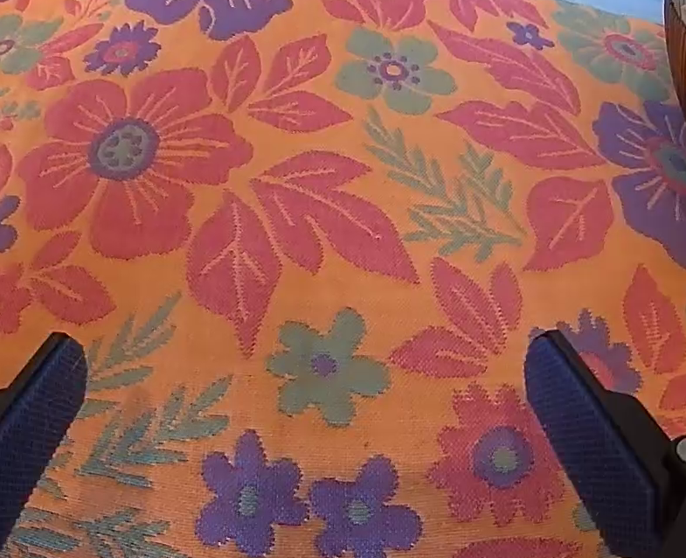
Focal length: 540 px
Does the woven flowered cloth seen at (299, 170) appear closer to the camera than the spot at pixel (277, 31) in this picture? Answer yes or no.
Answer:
yes
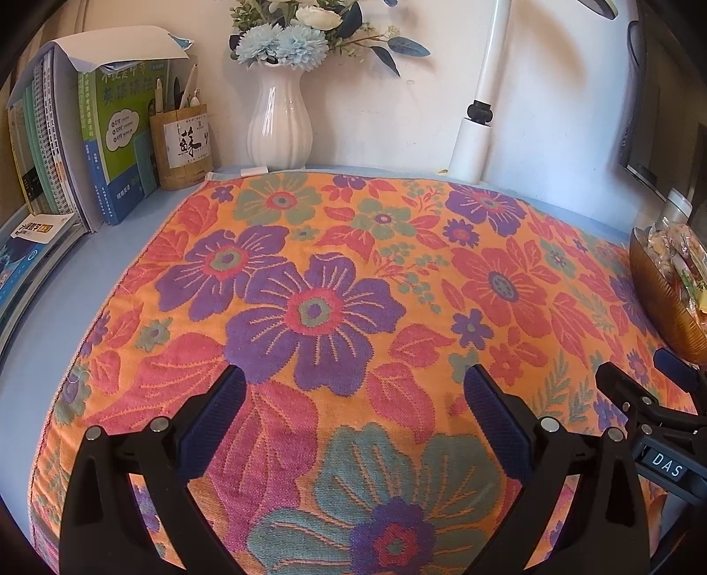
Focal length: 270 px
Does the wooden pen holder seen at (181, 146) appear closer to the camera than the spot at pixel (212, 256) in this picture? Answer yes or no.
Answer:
no
